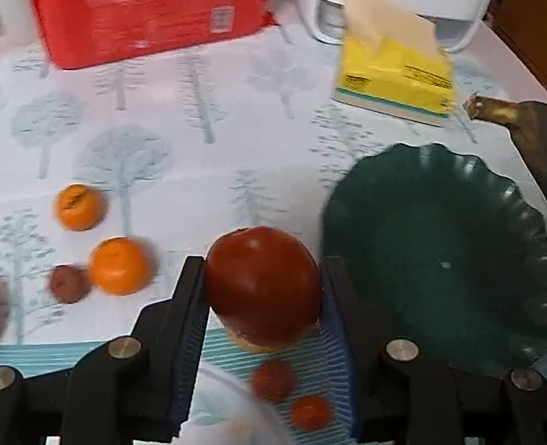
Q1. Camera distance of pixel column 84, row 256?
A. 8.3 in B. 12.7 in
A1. B.

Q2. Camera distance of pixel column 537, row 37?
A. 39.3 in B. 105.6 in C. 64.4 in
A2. C.

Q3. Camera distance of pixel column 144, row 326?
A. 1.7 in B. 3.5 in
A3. B.

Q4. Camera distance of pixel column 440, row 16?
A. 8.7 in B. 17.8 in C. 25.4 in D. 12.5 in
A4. B.

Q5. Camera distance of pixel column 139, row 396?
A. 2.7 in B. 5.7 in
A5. A.

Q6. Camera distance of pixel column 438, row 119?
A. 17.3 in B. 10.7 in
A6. A.

